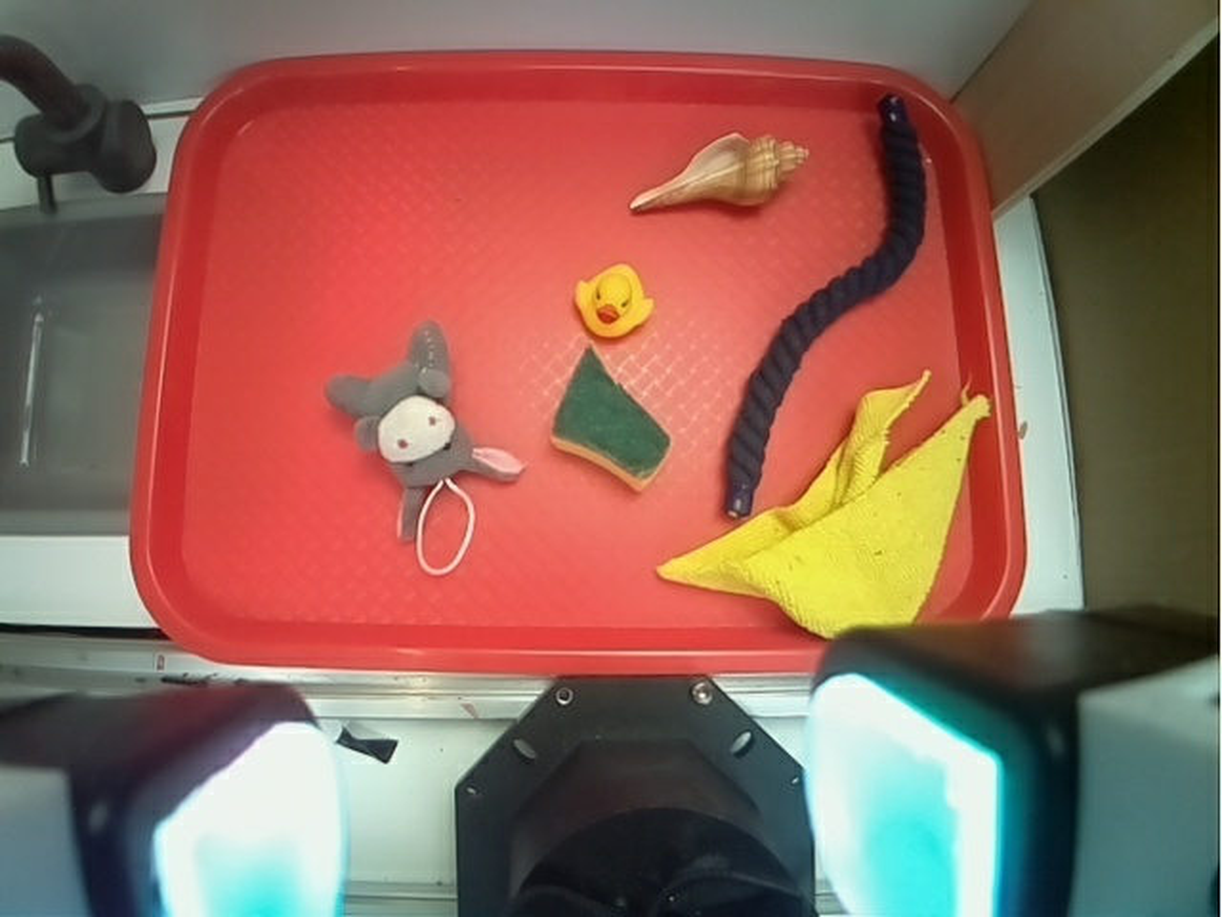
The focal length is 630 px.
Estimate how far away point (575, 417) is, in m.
0.27
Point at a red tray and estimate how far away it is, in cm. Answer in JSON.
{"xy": [287, 136], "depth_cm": 31.9}
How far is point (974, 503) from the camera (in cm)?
29.5
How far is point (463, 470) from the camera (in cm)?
29.7
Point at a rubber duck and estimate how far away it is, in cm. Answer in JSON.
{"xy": [611, 300], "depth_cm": 29.4}
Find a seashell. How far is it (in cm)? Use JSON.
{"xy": [726, 176], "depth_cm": 30.0}
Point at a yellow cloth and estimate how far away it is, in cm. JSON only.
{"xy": [850, 528], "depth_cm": 26.9}
